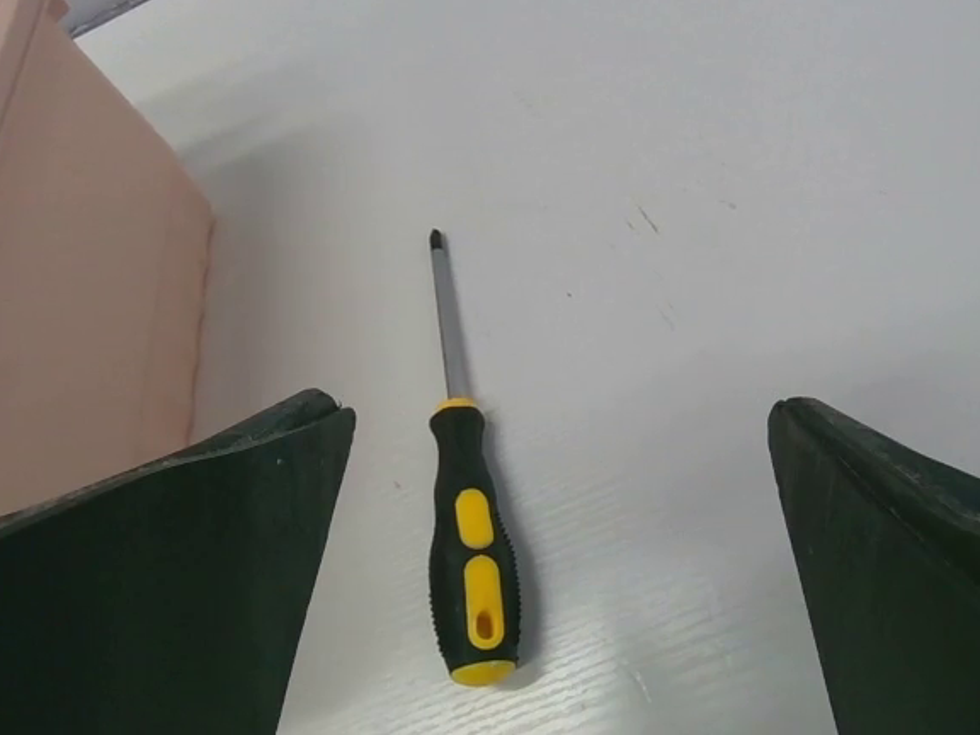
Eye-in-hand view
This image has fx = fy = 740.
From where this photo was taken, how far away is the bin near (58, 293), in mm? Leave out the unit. 265
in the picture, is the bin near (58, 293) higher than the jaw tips yes
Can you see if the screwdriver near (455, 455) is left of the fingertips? yes
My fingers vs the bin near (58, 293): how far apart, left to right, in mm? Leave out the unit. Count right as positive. -184
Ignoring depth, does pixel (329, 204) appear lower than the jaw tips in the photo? no
